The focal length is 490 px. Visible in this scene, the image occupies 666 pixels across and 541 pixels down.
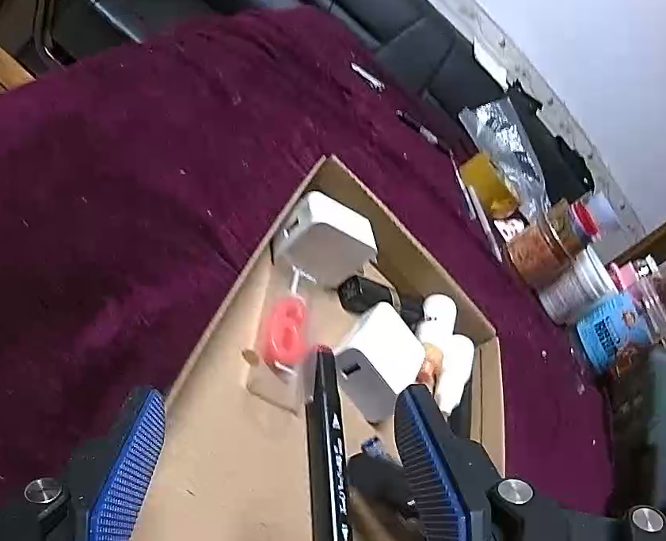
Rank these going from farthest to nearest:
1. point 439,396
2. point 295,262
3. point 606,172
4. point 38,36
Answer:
point 606,172
point 38,36
point 439,396
point 295,262

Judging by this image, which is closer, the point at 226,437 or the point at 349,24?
the point at 226,437

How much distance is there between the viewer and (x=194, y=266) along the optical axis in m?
0.232

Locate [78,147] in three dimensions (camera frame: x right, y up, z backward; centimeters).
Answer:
(-12.5, 6.2, -21.1)

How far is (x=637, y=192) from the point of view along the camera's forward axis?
5.851ft

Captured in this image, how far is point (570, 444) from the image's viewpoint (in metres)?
0.500

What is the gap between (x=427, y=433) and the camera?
100 millimetres

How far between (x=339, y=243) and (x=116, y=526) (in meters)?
0.216

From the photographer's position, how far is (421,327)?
340 mm

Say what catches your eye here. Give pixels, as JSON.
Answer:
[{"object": "clear packet", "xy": [285, 334]}]

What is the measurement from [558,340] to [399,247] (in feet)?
1.406

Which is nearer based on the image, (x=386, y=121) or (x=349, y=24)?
(x=386, y=121)

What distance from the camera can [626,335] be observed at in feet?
2.035

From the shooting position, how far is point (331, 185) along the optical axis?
0.339 metres

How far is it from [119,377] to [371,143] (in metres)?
0.400

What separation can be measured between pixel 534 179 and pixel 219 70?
1.354m

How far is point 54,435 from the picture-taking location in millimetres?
140

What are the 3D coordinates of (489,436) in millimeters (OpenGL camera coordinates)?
(110, -113, -309)
